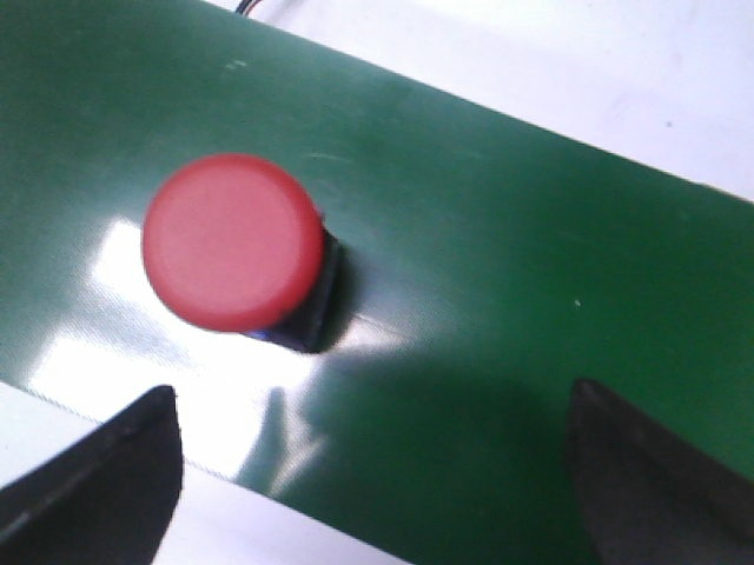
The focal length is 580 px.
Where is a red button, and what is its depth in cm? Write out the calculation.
Location: (233, 236)
Edge pixels: (143, 243), (323, 243)
Apparent size = 323 − 143 = 180 px
Physical size ≈ 3.5 cm
Distance from the camera = focal length × physical size ÷ apparent size = 580 × 3.5 ÷ 180 = 11.3 cm
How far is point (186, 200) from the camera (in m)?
0.116
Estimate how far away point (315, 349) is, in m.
0.193
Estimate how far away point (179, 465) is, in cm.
11.2
